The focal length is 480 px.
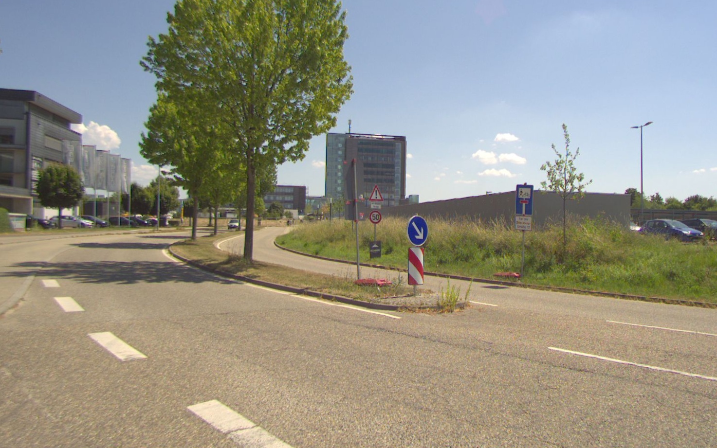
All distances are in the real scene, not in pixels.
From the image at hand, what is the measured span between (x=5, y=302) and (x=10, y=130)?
88.2 metres

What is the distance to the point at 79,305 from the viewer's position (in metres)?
7.83

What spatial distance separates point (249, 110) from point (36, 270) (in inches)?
273

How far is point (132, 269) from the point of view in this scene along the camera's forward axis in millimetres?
14786

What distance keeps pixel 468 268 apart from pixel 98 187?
46.7m

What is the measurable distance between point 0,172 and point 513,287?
8763 cm

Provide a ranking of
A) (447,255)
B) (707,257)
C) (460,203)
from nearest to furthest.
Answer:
(707,257)
(447,255)
(460,203)

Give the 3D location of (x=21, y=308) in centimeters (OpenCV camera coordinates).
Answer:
(-483, 118, 738)

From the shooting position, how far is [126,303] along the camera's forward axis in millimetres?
8234

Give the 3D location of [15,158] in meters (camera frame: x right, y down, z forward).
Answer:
(-53.08, -9.88, 79.33)

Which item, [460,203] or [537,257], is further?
[460,203]

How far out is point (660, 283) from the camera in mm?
12328

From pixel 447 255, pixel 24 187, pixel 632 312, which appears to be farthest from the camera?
pixel 24 187

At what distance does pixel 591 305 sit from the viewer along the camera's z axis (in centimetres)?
1029

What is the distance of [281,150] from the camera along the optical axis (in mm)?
14712

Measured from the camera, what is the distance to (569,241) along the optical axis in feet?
51.6

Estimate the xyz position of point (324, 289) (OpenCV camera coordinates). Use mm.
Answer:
(-701, 1371, 10577)

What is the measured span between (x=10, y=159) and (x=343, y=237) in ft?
242

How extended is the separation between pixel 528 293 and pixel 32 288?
10764mm

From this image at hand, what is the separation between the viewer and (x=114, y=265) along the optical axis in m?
15.7

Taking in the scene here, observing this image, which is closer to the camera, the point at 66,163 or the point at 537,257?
the point at 537,257

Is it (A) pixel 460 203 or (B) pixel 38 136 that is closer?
(A) pixel 460 203

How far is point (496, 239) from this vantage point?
1836cm
